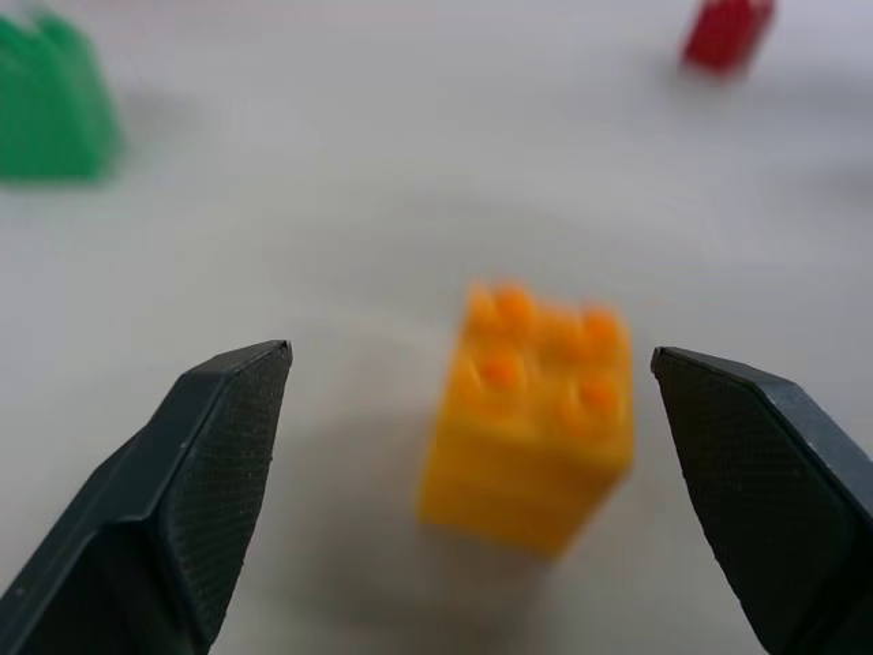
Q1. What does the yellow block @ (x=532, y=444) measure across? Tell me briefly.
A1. Close to 0.032m.

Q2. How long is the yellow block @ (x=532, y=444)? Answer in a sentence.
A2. It's 0.049m long.

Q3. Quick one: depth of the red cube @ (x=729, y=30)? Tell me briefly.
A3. About 0.278m.

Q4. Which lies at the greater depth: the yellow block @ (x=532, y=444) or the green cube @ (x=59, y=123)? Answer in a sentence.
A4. The green cube, it's more distant.

